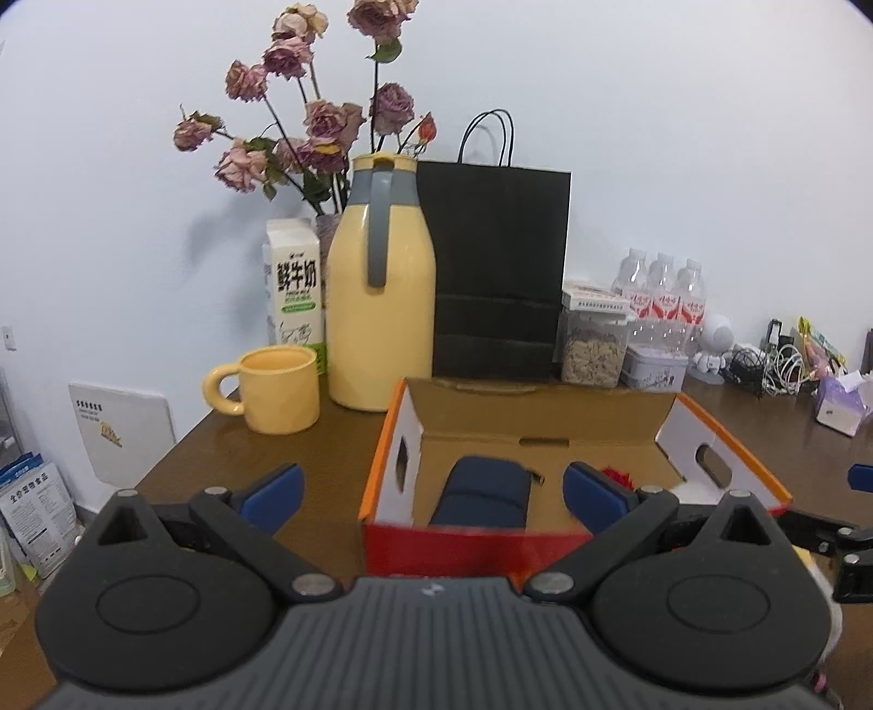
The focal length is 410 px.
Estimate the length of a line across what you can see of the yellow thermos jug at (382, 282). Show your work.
Physical size ≈ 13.5 cm
Edge pixels: (326, 282), (436, 282)
Size in the image = 436 - 326 = 110 px
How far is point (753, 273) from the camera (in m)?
0.656
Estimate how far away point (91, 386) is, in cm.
81.7
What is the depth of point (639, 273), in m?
0.656
